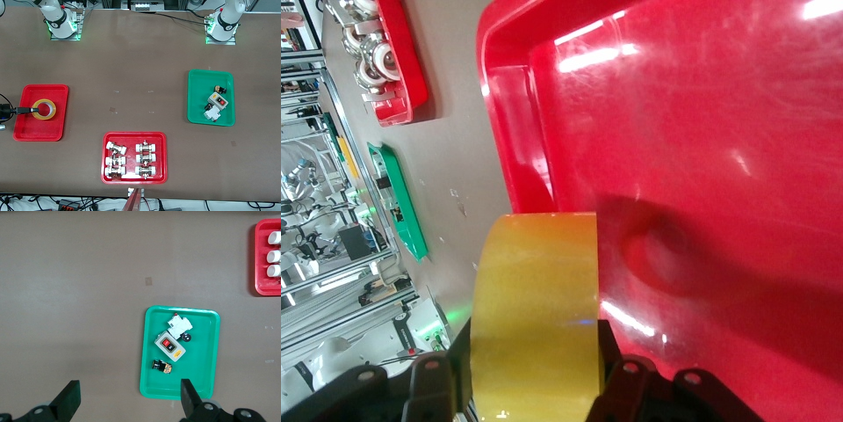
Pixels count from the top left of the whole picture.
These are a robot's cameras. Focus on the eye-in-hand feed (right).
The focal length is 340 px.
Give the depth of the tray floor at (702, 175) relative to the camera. 6 in.
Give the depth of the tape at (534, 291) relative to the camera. 5 in.
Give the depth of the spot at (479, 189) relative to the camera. 16 in.
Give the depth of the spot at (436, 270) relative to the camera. 38 in.
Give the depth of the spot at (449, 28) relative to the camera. 13 in.
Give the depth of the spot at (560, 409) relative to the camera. 5 in.
